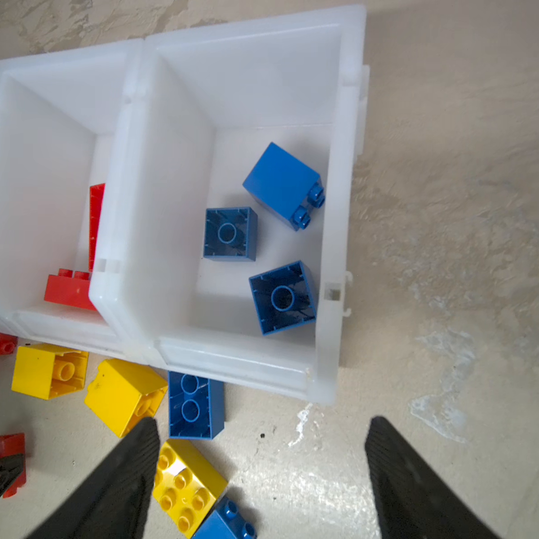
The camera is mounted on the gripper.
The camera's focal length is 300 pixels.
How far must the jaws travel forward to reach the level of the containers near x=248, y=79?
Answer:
Estimated 0.145 m.
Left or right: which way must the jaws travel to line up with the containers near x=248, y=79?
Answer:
Left.
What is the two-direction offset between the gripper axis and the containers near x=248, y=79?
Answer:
Move 0.010 m left and 0.101 m up.
